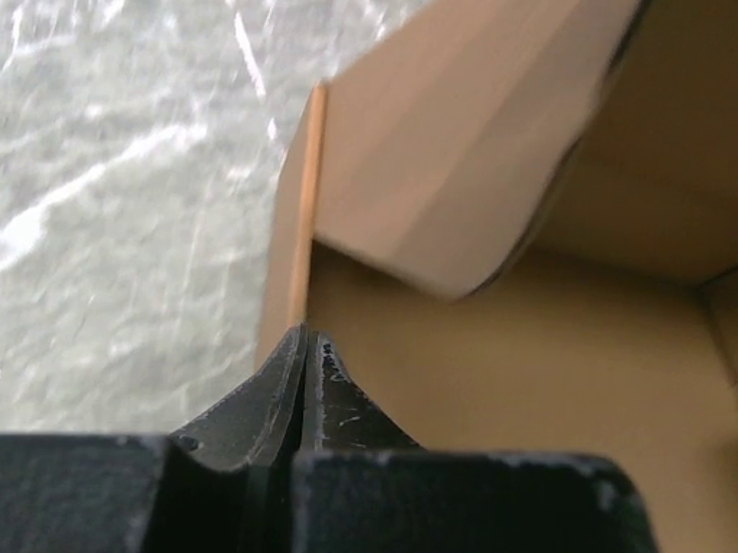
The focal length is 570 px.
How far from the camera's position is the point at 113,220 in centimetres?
22.2

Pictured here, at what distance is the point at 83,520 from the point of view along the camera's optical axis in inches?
1.19

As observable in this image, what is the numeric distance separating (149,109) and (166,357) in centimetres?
12.2

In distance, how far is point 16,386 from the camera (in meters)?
0.180

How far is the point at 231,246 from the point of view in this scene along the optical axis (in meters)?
0.237

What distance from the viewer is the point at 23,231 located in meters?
0.205

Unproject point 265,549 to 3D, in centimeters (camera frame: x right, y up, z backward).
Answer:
(-1.1, -2.9, -6.0)

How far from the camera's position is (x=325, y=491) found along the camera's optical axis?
0.032 m

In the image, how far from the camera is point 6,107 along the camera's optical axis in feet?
0.746

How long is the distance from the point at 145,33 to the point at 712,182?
27.1 centimetres

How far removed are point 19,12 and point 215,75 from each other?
0.308 ft

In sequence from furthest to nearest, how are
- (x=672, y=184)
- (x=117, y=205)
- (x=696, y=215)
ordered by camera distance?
(x=696, y=215)
(x=672, y=184)
(x=117, y=205)

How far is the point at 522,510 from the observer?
1.27 inches

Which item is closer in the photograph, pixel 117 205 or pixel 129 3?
pixel 117 205

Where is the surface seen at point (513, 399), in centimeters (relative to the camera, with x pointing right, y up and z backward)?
(6.3, -5.4, -25.2)

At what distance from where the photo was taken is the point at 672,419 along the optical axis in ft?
0.923

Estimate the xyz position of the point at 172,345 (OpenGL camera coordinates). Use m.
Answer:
(-0.074, -0.026, -0.207)

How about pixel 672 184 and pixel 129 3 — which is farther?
pixel 129 3

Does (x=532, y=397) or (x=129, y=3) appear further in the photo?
(x=129, y=3)

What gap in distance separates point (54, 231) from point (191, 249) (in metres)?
0.052

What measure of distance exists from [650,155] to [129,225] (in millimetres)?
211

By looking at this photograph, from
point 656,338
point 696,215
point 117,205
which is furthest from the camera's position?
point 656,338

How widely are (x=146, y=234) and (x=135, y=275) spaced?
1.9 centimetres
